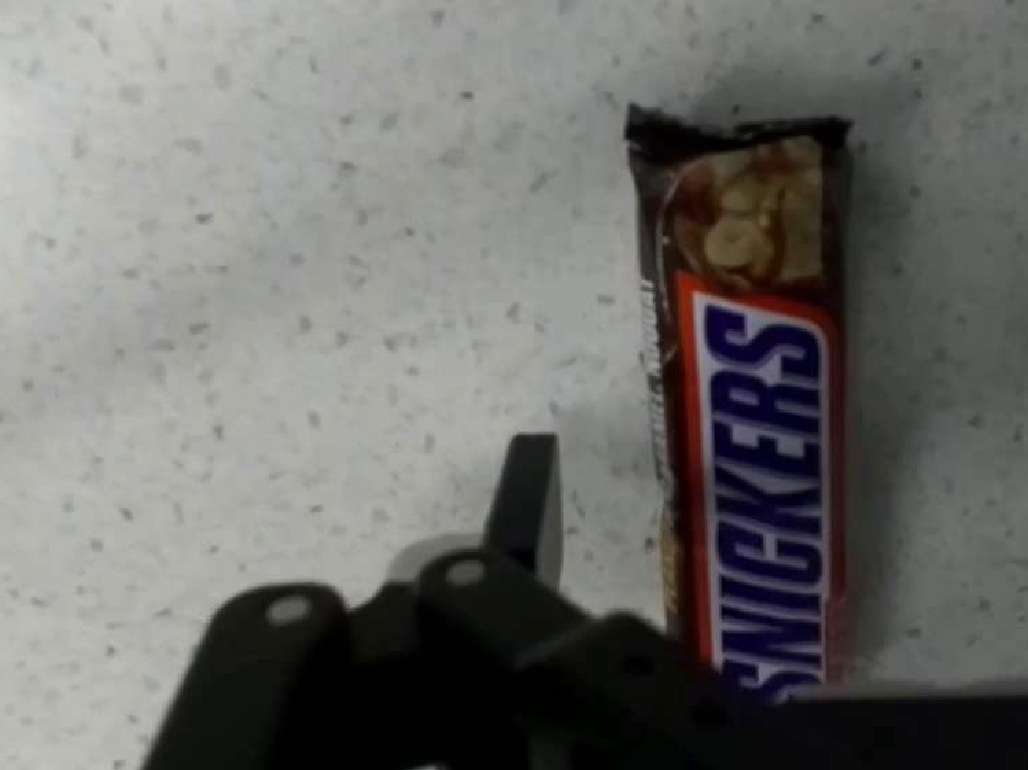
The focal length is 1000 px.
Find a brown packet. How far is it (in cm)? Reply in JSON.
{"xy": [744, 188], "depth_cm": 14.6}
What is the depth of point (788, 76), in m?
0.160
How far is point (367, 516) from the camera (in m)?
0.181
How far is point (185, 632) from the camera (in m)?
0.187
